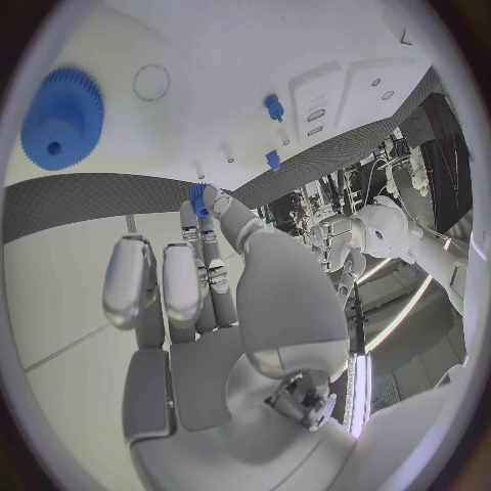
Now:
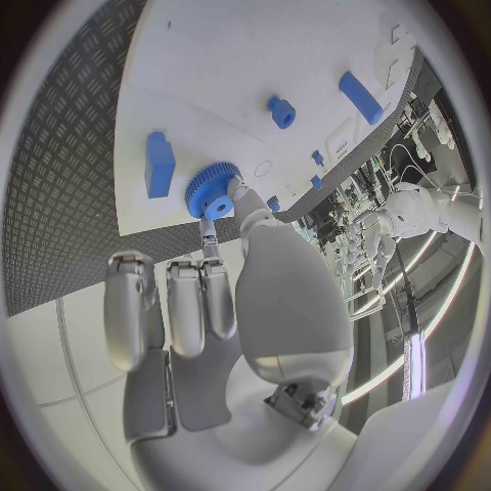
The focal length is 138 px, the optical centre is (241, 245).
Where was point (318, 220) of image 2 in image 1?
[278, 217]
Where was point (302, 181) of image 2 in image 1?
[250, 148]
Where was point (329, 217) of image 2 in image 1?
[290, 217]
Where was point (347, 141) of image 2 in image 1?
[325, 110]
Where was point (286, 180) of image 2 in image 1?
[220, 133]
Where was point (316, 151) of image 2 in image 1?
[273, 96]
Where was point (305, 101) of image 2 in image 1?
out of view
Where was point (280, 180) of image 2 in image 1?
[207, 127]
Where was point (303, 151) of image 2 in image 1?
[246, 81]
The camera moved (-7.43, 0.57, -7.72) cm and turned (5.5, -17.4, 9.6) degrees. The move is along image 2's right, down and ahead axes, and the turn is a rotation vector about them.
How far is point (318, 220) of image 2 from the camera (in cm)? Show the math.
In image 1: (278, 217)
Lens distortion: too large to triangulate
Depth ≈ 170.0 cm
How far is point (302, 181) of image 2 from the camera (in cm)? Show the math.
In image 1: (250, 148)
Lens distortion: too large to triangulate
Depth ≈ 26.3 cm
